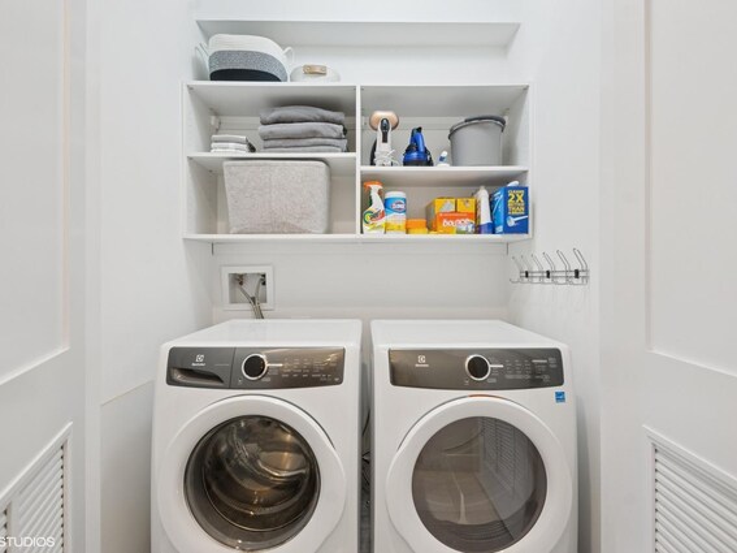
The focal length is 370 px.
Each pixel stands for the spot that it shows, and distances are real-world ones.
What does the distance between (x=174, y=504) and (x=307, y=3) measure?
6.28 ft

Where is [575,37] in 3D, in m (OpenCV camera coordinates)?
(0.64, -0.74, 1.14)

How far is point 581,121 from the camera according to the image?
1106mm

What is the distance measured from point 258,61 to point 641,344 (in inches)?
62.4

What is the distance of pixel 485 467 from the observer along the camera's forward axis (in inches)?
41.7

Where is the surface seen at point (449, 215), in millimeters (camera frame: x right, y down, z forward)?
(334, -254, 1528)

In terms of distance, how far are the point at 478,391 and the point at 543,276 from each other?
59 cm

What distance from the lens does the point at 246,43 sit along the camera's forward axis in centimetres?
146

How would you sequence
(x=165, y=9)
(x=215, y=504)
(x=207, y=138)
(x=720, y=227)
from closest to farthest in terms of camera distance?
(x=720, y=227), (x=215, y=504), (x=165, y=9), (x=207, y=138)

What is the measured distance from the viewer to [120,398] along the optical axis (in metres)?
1.06

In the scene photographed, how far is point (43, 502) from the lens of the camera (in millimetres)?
662

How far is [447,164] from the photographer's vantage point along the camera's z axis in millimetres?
1555

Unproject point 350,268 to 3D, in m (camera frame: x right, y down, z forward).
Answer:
(-0.09, -0.04, 1.77)

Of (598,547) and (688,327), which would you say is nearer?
(688,327)

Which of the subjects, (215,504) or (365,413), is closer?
(215,504)

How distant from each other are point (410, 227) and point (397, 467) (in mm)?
928

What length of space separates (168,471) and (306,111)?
1.31 m

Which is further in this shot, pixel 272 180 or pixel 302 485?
pixel 272 180

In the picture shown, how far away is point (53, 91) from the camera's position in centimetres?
69

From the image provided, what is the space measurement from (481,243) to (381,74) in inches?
37.0

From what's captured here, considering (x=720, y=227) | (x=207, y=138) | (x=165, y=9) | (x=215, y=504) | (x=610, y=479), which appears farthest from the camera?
(x=207, y=138)

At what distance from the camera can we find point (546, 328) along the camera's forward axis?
136 centimetres

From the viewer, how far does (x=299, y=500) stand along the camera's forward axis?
1.10 m
